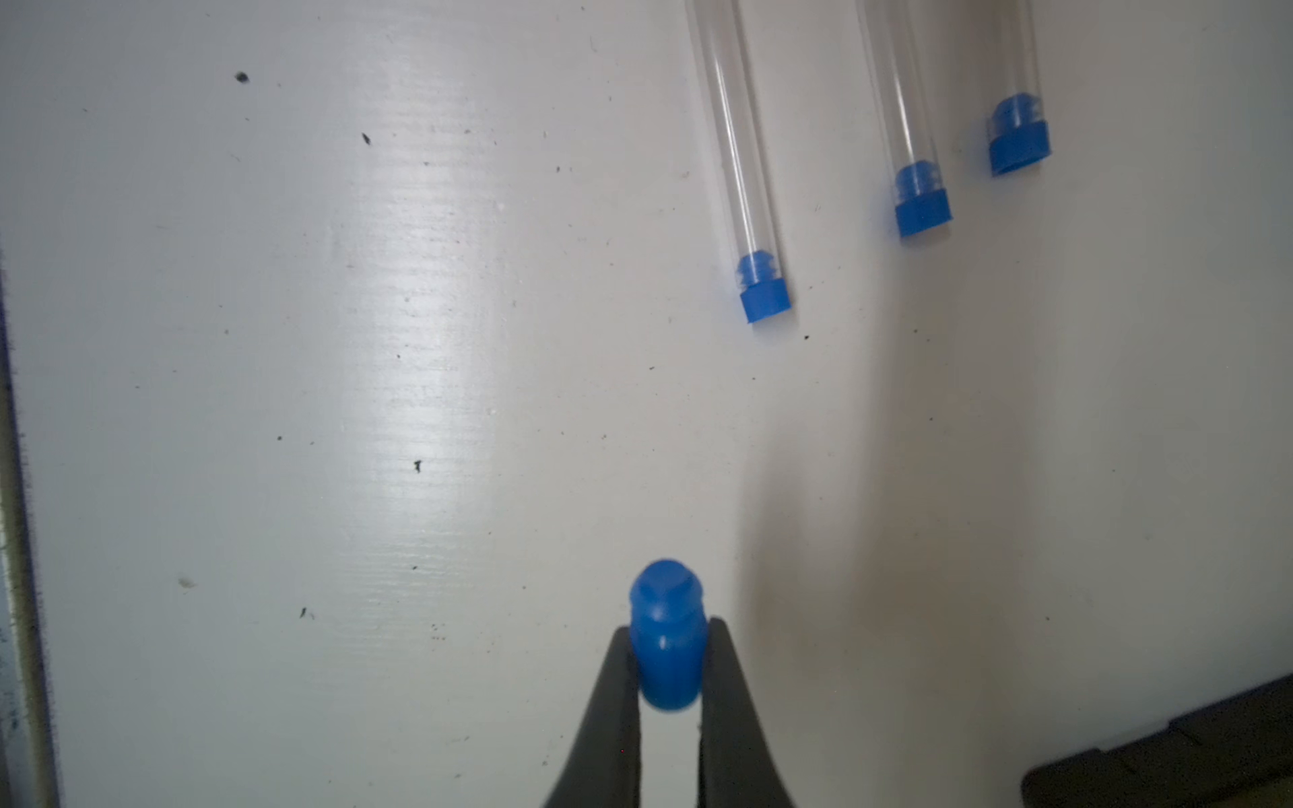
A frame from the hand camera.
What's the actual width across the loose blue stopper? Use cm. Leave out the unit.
1.5
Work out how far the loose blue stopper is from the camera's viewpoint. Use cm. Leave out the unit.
8.1
